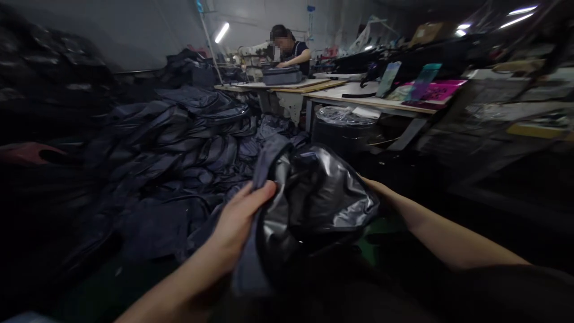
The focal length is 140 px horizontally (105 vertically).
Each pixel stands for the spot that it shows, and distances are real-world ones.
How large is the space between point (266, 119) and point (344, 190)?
120.6 centimetres

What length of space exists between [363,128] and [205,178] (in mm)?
1153

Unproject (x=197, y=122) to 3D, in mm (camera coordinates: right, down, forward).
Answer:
(-700, -403, 1061)

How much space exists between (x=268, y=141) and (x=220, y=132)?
3.689 feet

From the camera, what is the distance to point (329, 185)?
34.7 cm

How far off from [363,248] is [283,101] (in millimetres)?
1527

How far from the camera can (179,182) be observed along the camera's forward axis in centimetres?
105.2

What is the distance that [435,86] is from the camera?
73.4cm

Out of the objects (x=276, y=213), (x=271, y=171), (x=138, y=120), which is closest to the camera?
(x=276, y=213)

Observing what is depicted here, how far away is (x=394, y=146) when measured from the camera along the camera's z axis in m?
0.894

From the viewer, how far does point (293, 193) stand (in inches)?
15.04

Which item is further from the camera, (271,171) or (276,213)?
(271,171)

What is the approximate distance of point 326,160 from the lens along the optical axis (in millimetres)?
369

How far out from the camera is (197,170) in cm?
105.9

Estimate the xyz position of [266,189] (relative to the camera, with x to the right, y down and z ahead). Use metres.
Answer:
(-0.030, 0.041, 0.169)

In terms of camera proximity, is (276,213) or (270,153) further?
(270,153)

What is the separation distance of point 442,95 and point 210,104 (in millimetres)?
1475

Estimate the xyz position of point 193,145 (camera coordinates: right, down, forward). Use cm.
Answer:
(-76.6, -18.9, 110.5)

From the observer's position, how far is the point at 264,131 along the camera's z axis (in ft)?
4.008

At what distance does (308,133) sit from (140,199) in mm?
1465

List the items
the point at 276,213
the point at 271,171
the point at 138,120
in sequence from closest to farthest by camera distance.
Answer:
the point at 276,213, the point at 271,171, the point at 138,120

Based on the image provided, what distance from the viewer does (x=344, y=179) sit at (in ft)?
1.127
